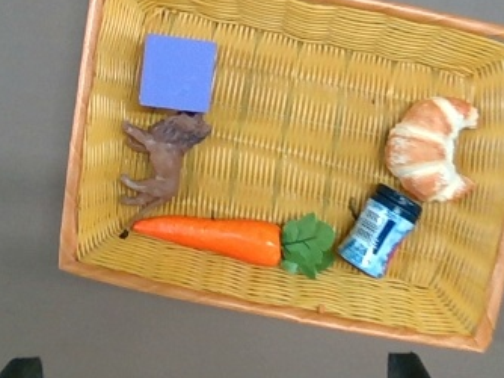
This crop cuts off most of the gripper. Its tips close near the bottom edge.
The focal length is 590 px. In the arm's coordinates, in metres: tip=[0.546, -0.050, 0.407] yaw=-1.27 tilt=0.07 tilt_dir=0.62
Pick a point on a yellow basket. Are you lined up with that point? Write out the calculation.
Yellow basket: at (322, 68)
Going straight down, the gripper lands at: (251, 190)
Offset right in the image ~ 0.069 m
Offset up in the image ~ 0.116 m
Image right, in the arm's axes = (cos(yaw), sin(yaw)) = (cos(-1.27), sin(-1.27)) = (0.296, -0.955)
Image up, in the arm's axes = (-sin(yaw), cos(yaw)) = (0.955, 0.296)
Move = offset right * image right + offset up * image up = 0.069 * (0.296, -0.955) + 0.116 * (0.955, 0.296) = (0.131, -0.032) m
Goal = tip + move = (0.546, -0.050) + (0.131, -0.032) = (0.677, -0.082) m
Distance to move = sqrt(0.131**2 + (-0.032)**2) = 0.135 m
Lined up (within 0.02 m)? 0.135 >= 0.02, so no
